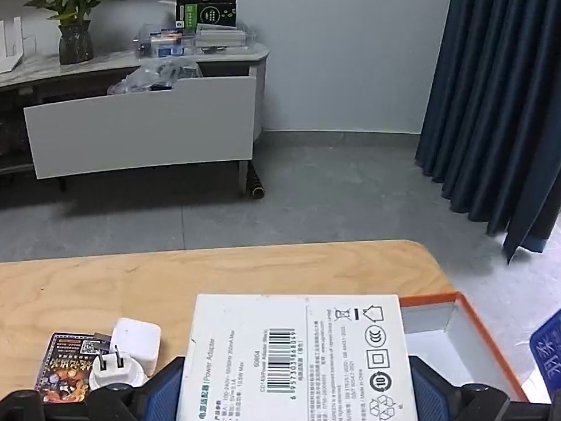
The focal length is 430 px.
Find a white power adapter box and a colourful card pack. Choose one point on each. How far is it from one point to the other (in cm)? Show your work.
White power adapter box: pixel (300, 369), depth: about 13.3 cm
Colourful card pack: pixel (67, 369), depth: about 31.2 cm
Gap across the image: about 19.9 cm
Depth gap = 31.2 - 13.3 = 17.9 cm
Straight-line distance = sqrt(gap across the image^2 + depth gap^2) = sqrt(19.9^2 + 17.9^2) = 26.8 cm
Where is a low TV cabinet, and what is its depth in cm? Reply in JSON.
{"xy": [139, 128], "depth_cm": 99.2}
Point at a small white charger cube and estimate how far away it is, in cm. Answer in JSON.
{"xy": [136, 340], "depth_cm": 33.2}
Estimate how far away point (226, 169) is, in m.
1.480
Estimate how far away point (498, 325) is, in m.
0.989
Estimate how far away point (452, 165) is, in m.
1.419
